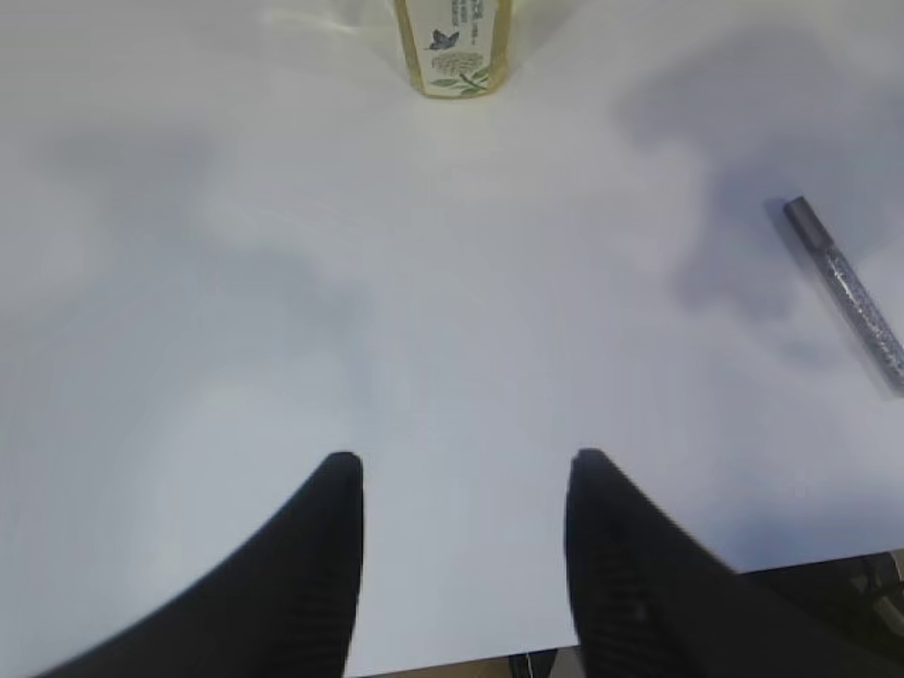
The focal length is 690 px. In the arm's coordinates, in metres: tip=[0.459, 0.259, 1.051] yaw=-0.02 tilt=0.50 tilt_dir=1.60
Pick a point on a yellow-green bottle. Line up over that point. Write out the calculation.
Yellow-green bottle: at (454, 38)
Spot straight below the gripper: (473, 435)
Error right in the picture ≈ -0.010 m
Error up in the picture ≈ 0.204 m
Picture right, in the arm's axes = (cos(yaw), sin(yaw)) = (cos(-0.02), sin(-0.02)) = (1.000, -0.020)
Picture up, in the arm's axes = (-sin(yaw), cos(yaw)) = (0.020, 1.000)
Move = error right × picture right + error up × picture up = -0.010 × (1.000, -0.020) + 0.204 × (0.020, 1.000) = (-0.006, 0.204) m
Goal = tip + move = (0.459, 0.259) + (-0.006, 0.204) = (0.453, 0.463) m
Length of the move = √((-0.006)² + 0.204²) = 0.204 m
Lined up before moving (within 0.02 m)? 0.204 ≥ 0.02, so no
